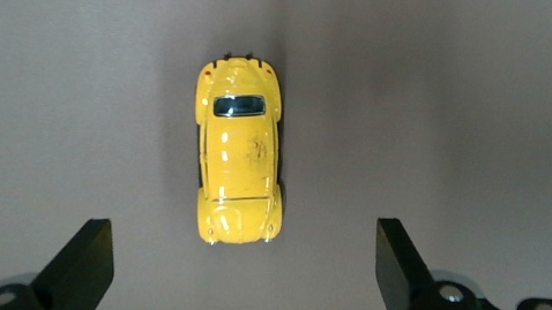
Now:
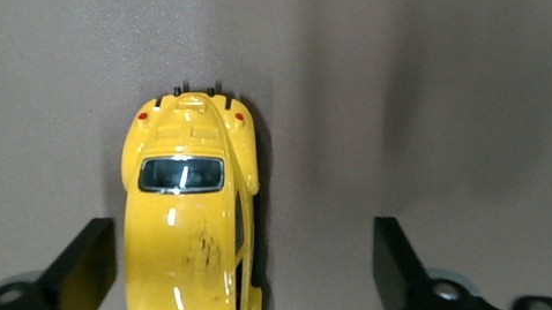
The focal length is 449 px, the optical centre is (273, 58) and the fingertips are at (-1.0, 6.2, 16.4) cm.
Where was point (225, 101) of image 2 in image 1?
[258, 63]
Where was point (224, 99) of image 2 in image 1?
[257, 61]
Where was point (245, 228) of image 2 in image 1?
[275, 140]
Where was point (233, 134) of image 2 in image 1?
[266, 82]
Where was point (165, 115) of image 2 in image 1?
[222, 72]
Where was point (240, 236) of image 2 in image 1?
[274, 142]
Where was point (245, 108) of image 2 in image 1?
[271, 67]
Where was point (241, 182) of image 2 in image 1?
[272, 112]
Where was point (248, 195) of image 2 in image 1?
[275, 120]
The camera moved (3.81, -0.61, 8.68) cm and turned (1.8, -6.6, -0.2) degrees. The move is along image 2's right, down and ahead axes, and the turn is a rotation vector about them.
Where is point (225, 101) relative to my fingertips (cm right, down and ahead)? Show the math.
In image 1: (258, 63)
Lens distortion: small
Corrected for the turn = (258, 63) rotated by (-1.8, 6.6, 0.2) degrees = (310, 77)
Disparity in x = 310 - 225 = 85 px
Pixels from centre = 310 - 273 = 37 px
Depth = (focal length · move right - pixels from centre · move ahead) / disparity = (449 · 3.81 - 37 · 8.68) / 85 = (1710.69 - 321.16) / 85 = 1389.53 / 85 = 16.3 cm
Right of the camera = (x - centre x) · depth / focal length = (225 - 273) · 16.3 / 449 = -1.7 cm
Down from the camera = (y - centre y) · depth / focal length = (101 - 58) · 16.3 / 449 = 1.6 cm
From the fingertips = (right, down, depth) - fingertips = (-1.7, 1.6, 16.3) - (-1.0, 6.2, 16.4) = (-0.7, -4.6, -0.1) cm
Between the fingers? no
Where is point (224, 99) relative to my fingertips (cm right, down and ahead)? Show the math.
In image 1: (257, 61)
Lens distortion: small
Corrected for the turn = (257, 61) rotated by (-1.8, 6.6, 0.2) degrees = (309, 75)
Disparity in x = 309 - 224 = 85 px
Pixels from centre = 309 - 273 = 36 px
Depth = (focal length · move right - pixels from centre · move ahead) / disparity = (449 · 3.81 - 36 · 8.68) / 85 = (1710.69 - 312.48) / 85 = 1398.21 / 85 = 16.4 cm
Right of the camera = (x - centre x) · depth / focal length = (224 - 273) · 16.4 / 449 = -1.8 cm
Down from the camera = (y - centre y) · depth / focal length = (99 - 58) · 16.4 / 449 = 1.5 cm
From the fingertips = (right, down, depth) - fingertips = (-1.8, 1.5, 16.4) - (-1.0, 6.2, 16.4) = (-0.8, -4.7, 0.0) cm
Between the fingers? no
